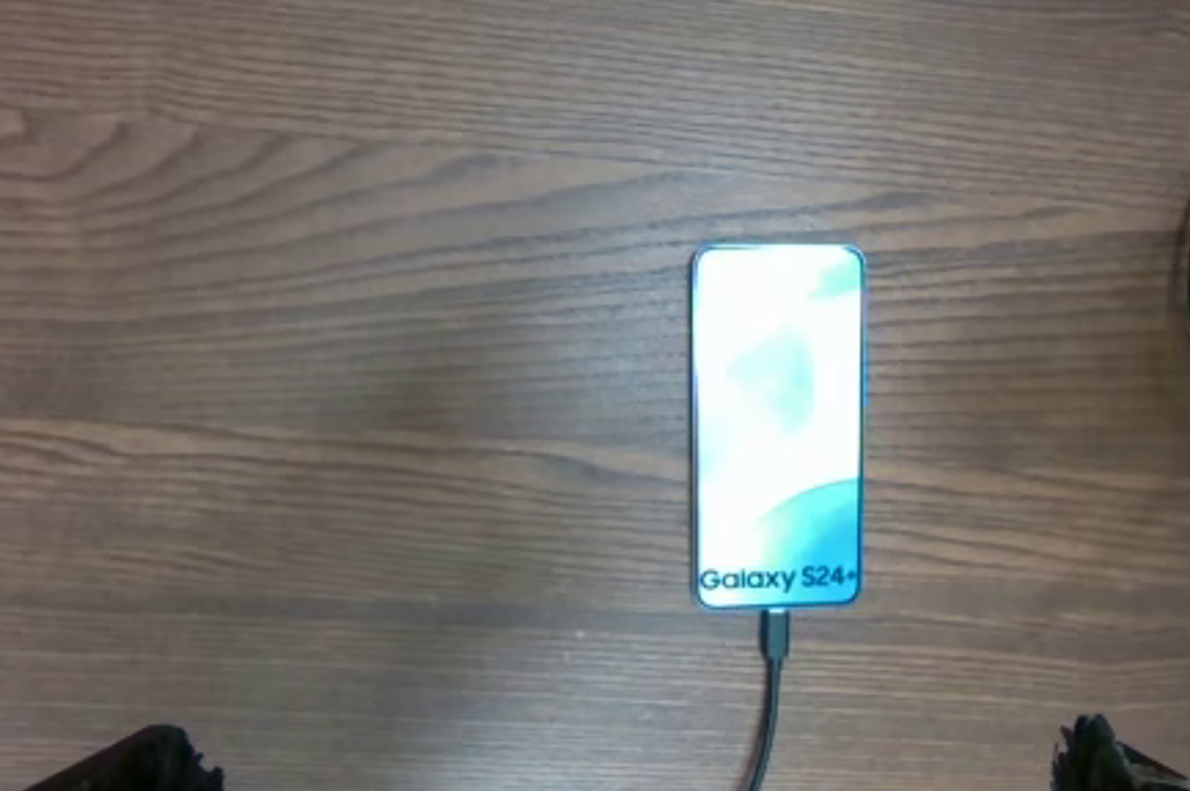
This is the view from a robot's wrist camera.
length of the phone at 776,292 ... 6.2 inches.
